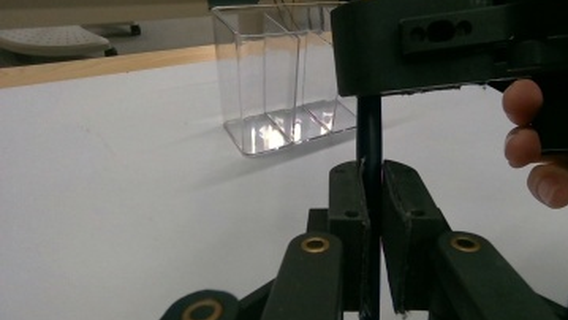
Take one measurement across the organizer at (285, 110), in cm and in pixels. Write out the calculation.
True span ≈ 11.4 cm
Edges: (277, 4), (292, 143)
Apparent span = √((292 − 277)² + (143 − 4)²) = 140 px
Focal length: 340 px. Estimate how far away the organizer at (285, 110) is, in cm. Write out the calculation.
Distance from the camera = focal length × true span / apparent span = 340 × 11.4 / 140 = 27.7 cm
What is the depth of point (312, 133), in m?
0.308
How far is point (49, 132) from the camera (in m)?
0.277
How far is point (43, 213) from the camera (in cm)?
21.8
